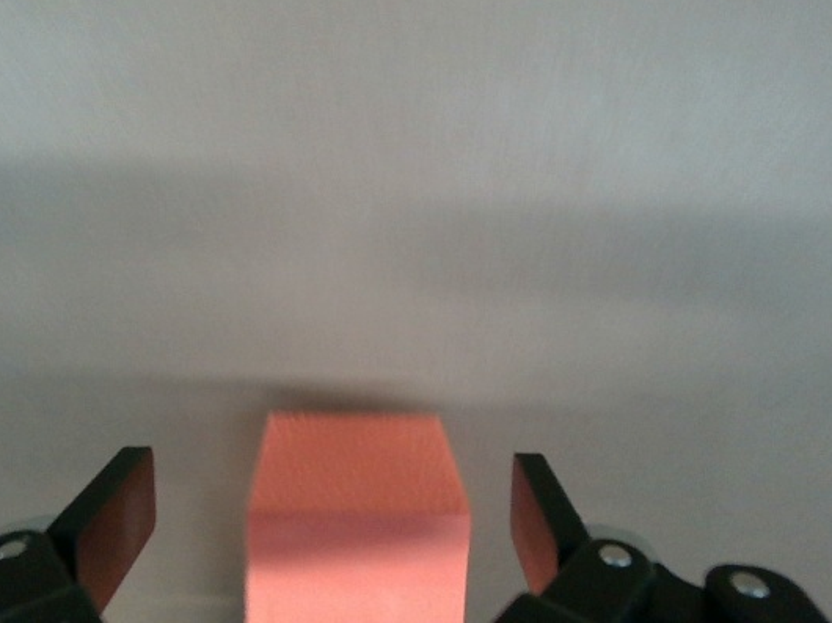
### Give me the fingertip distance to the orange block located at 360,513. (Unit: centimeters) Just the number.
1.5

